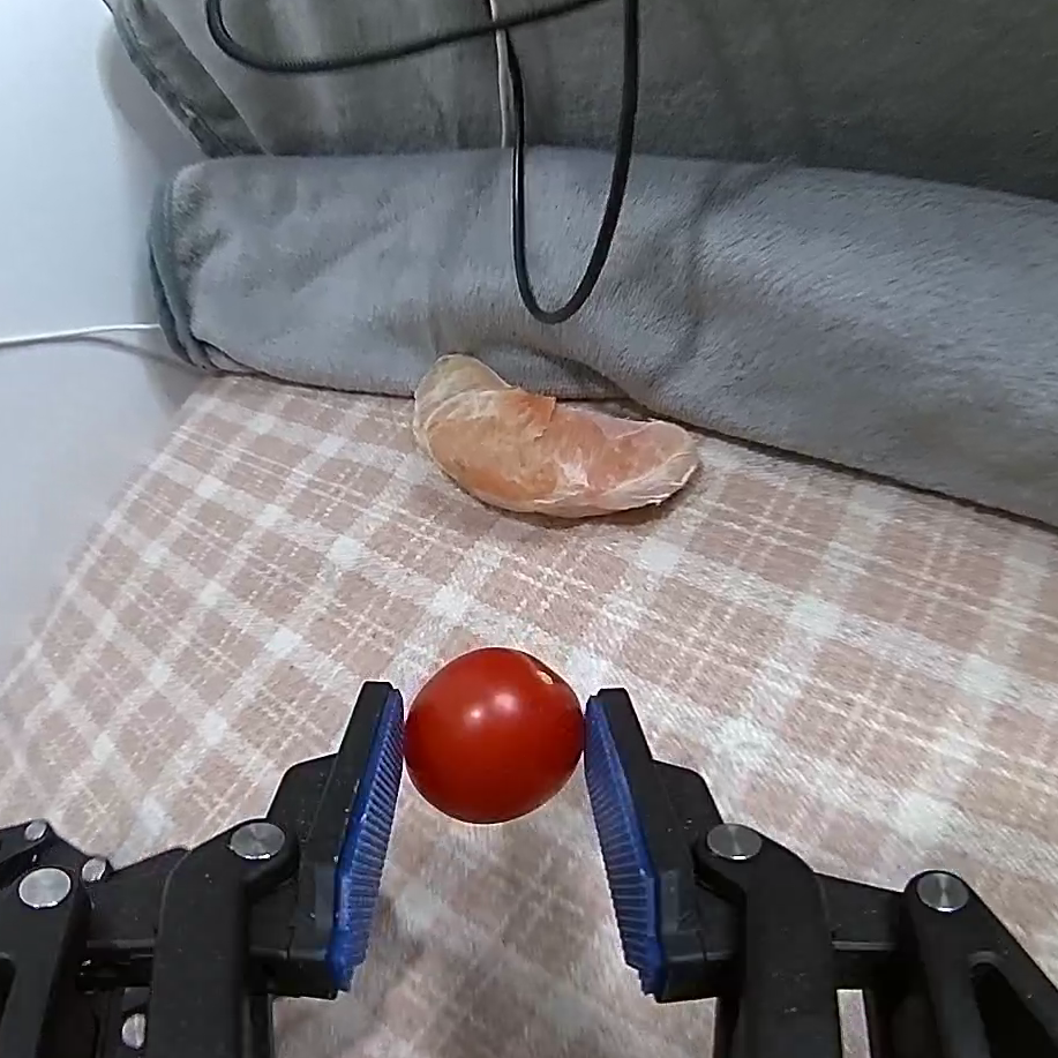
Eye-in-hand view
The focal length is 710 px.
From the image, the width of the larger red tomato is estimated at 3.1 cm.
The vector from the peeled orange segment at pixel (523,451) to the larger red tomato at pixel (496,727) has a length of 10.6 cm.
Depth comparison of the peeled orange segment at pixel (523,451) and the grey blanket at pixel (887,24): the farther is the peeled orange segment.
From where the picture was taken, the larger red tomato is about 11.9 cm away.
